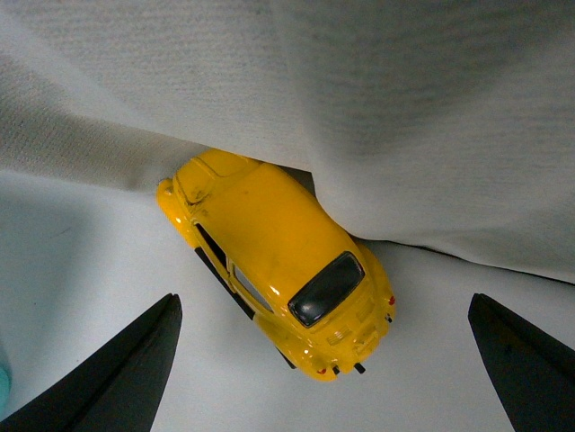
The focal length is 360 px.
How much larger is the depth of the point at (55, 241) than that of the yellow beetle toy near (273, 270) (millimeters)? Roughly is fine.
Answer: 55
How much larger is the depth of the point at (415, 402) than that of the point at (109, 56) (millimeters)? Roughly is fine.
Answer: 65
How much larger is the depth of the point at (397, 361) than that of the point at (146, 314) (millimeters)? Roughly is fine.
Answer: 43
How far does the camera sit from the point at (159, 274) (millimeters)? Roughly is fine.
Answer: 149
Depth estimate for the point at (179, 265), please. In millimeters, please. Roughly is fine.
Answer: 149
